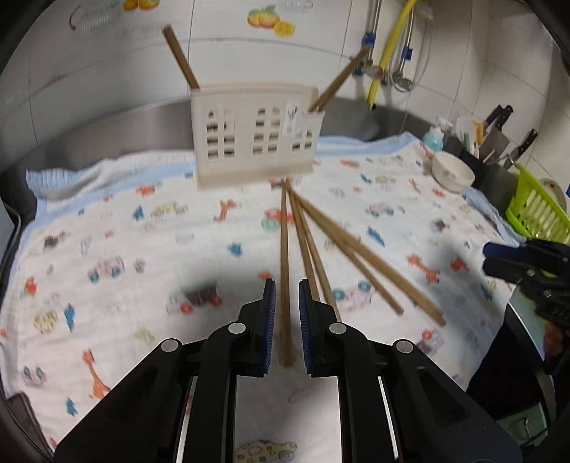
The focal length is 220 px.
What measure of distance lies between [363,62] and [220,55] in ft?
1.07

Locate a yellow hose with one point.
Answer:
(390, 53)

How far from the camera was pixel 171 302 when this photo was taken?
0.17 m

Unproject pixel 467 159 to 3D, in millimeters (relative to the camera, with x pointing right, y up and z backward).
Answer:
(495, 195, -428)

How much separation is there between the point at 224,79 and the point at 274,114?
6.64 inches

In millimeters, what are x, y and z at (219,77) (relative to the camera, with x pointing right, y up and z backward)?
(-122, 276, -312)

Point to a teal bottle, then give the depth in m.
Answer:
(433,137), 0.472 m

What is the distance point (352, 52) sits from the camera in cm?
37.5

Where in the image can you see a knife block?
(494, 177)

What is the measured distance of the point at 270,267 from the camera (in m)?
0.22

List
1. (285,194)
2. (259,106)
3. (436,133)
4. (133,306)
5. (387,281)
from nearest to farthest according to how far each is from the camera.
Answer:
1. (133,306)
2. (387,281)
3. (259,106)
4. (285,194)
5. (436,133)

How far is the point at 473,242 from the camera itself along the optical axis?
296 millimetres

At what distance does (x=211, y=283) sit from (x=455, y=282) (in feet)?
0.98

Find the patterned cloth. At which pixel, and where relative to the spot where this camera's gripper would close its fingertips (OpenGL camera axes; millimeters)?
(143,232), offset (-172, 33, -92)

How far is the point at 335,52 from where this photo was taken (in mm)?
364

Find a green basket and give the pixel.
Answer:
[538, 210]

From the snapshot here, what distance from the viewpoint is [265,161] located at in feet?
1.01

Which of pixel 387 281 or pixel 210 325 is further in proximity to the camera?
pixel 387 281

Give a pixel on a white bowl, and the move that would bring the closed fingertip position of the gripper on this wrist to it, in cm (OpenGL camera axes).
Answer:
(452, 173), offset (38.1, 16.6, -25.7)

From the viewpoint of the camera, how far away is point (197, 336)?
15.5 cm

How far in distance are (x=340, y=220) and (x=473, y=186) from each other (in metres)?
0.50

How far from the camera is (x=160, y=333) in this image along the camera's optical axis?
148 millimetres

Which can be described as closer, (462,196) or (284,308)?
(284,308)
